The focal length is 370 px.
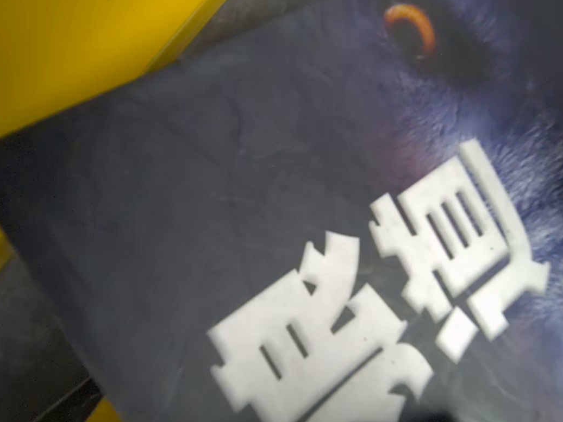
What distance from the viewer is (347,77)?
0.333ft

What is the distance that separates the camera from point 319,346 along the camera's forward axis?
3.32 inches

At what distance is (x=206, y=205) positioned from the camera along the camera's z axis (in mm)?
87

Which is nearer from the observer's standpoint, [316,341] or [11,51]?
[316,341]

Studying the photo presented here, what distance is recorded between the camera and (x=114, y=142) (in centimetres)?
8.2

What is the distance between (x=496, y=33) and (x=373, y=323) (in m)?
0.093

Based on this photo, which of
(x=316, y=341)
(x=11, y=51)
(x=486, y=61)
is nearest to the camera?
(x=316, y=341)

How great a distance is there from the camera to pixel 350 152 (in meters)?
0.097

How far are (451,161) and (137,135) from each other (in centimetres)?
8.1

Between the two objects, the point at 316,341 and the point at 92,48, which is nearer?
the point at 316,341

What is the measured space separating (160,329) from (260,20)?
0.130 meters

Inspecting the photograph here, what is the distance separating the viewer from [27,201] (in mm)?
77

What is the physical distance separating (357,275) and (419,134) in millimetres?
42

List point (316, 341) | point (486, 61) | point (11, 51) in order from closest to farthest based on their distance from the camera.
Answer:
1. point (316, 341)
2. point (486, 61)
3. point (11, 51)

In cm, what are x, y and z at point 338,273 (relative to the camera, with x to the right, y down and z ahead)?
(1.5, 1.5, 8.9)

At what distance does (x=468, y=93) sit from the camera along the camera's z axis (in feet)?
0.351

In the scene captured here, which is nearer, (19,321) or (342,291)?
(342,291)

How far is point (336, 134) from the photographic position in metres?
0.097

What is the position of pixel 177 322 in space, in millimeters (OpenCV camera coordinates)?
(-22, 23, 80)

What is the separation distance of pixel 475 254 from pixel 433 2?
0.071m

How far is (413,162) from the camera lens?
9.9 centimetres

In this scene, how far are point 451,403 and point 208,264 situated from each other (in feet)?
0.225

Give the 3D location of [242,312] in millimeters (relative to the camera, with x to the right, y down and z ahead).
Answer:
(-9, 22, 83)
